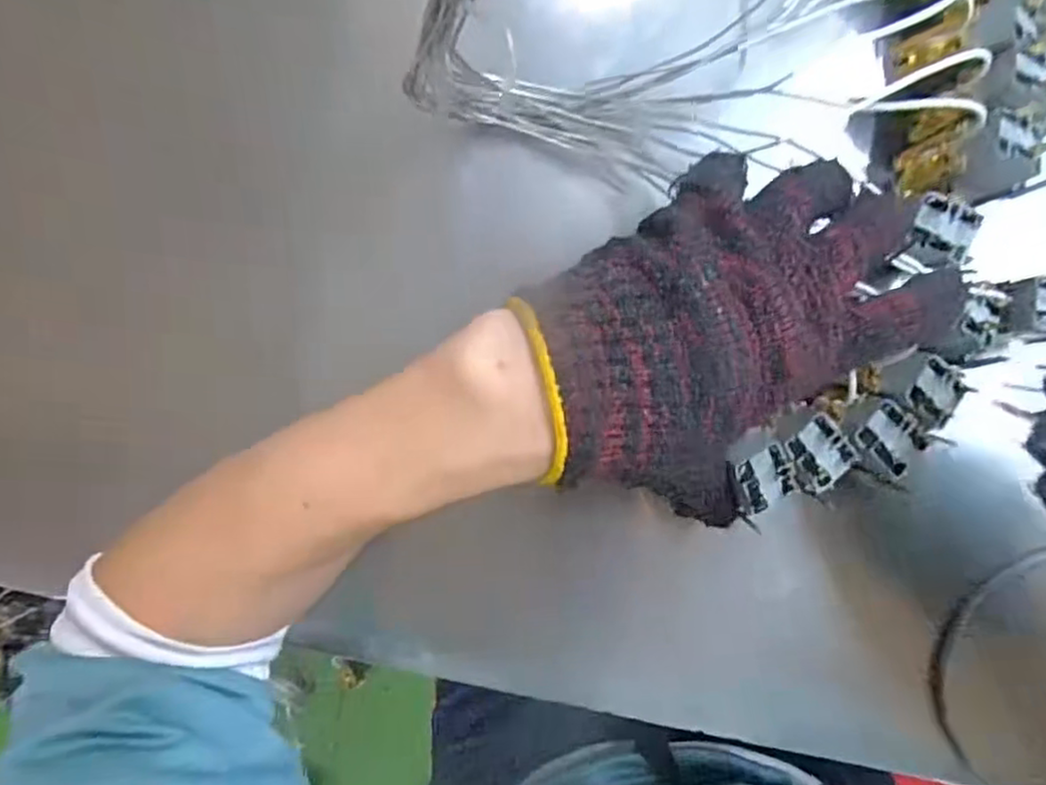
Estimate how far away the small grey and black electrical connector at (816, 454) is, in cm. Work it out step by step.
Edges: (797, 483), (846, 436)
Physical size ≈ 2.8 cm
Size in pixels = √((846 − 797)² + (483 − 436)²) = 68 px
Focal length ≈ 670 px
Distance from the camera = focal length × physical size ÷ size in pixels = 670 × 2.8 ÷ 68 = 27.6 cm
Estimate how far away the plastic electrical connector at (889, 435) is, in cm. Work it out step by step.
Edges: (905, 410), (864, 466)
Physical size ≈ 2.9 cm
Size in pixels = √((905 − 864)² + (466 − 410)²) = 69 px
Distance from the camera = focal length × physical size ÷ size in pixels = 670 × 2.9 ÷ 69 = 28.2 cm
